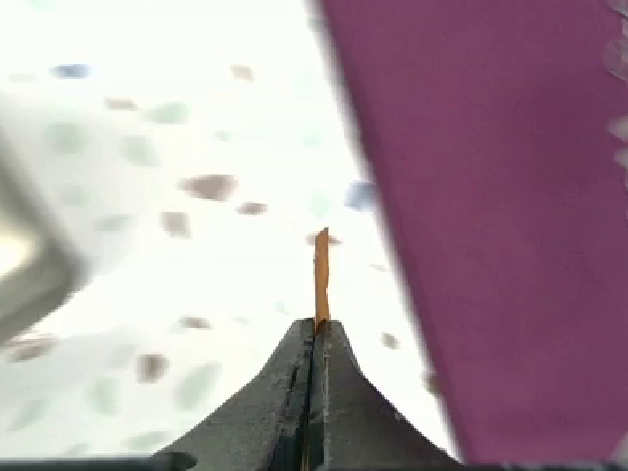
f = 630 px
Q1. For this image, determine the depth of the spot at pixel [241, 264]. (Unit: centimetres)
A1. Roughly 28.4 cm

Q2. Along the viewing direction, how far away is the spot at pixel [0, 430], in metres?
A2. Roughly 0.238 m

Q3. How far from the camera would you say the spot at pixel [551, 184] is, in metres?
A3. Roughly 0.399 m

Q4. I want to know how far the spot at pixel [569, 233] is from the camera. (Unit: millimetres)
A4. Roughly 418 mm

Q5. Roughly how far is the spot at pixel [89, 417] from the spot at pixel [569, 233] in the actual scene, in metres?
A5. Roughly 0.318 m

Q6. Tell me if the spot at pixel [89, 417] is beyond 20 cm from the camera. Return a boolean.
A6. True

